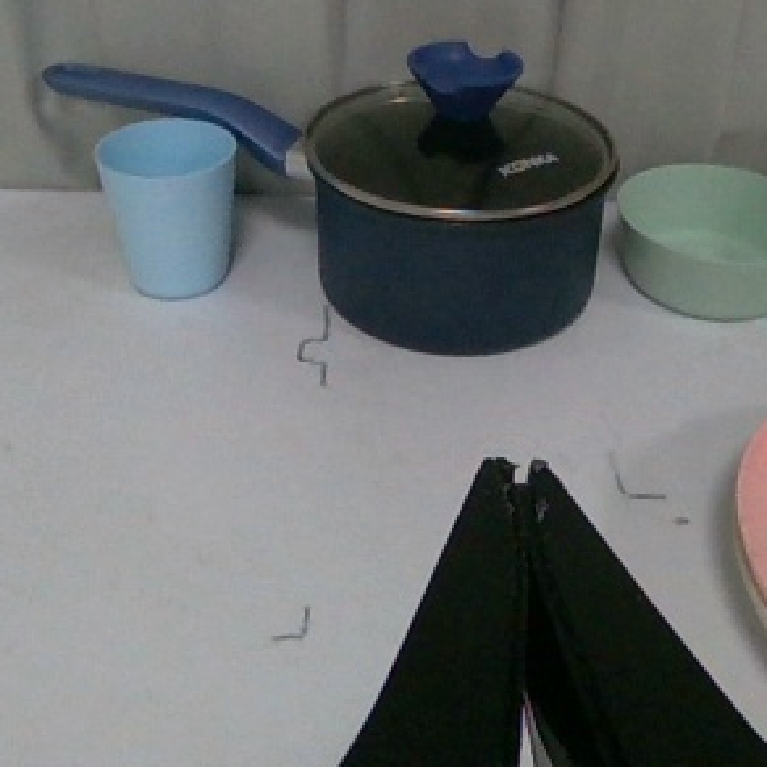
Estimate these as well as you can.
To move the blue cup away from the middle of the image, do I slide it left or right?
left

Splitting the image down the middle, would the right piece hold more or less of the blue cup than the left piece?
less

